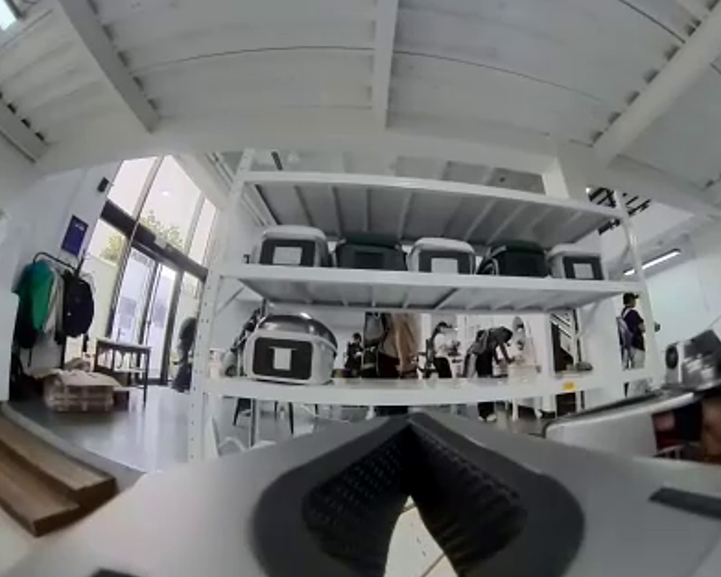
Give me the direct distance from the surface at (310,28) to the surface at (552,281).

Approximately 1.82 m.

How far do you reckon the surface at (493,233) is from the surface at (528,297)?

Approximately 0.50 m.

Camera distance of the surface at (528,297)?

Approximately 1.12 m.

Depth-wise, the surface at (552,281) or the surface at (286,214): which comes first?

The surface at (552,281).

1 m — is the surface at (404,59) closer than that to the camera?

Nope.

The surface at (493,233): less than 0.64 m from camera?

Nope.

Work out how far the surface at (275,181) is from the camera's viewpoint.

Approximately 1.09 m.

